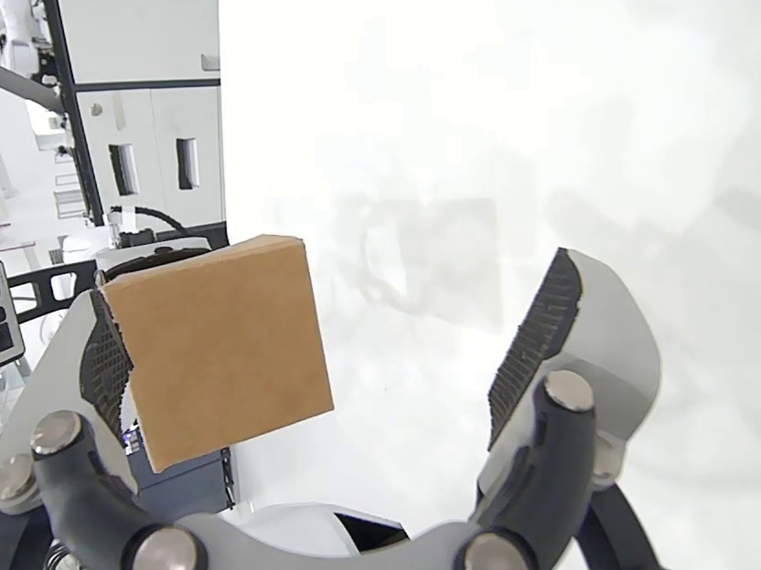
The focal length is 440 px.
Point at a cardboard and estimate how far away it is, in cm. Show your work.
Pixel: (222, 338)
Endpoints: (198, 256), (250, 437)
Size in pixels = √((250 − 198)² + (437 − 256)²) = 188 px
True size ≈ 8.2 cm
Depth = focal length × true size / size in pixels = 440 × 8.2 / 188 = 19.2 cm
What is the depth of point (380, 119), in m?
0.329
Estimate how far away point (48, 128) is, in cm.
559.5
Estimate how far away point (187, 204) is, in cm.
103.0
